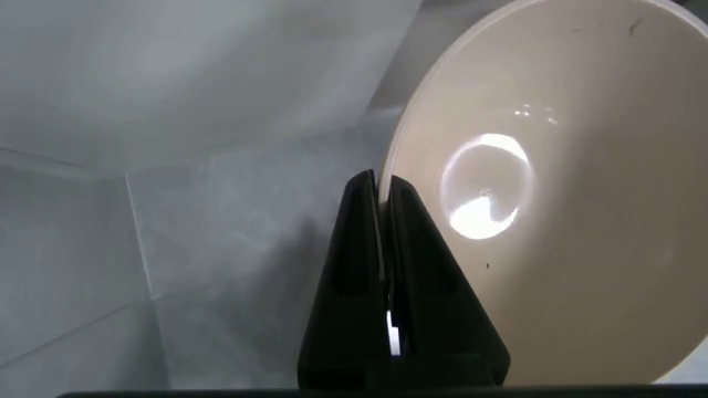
What's the distance from my viewpoint to point (x=302, y=216)?
[a] 179 mm [b] 731 mm [c] 458 mm [d] 287 mm
=> [b] 731 mm
How far off is point (x=632, y=103) from whoever took this picture?
[a] 92 mm [b] 238 mm [c] 148 mm [d] 57 mm
=> [c] 148 mm
What's the depth to point (x=555, y=126)?
[a] 111 mm [b] 165 mm
=> [b] 165 mm
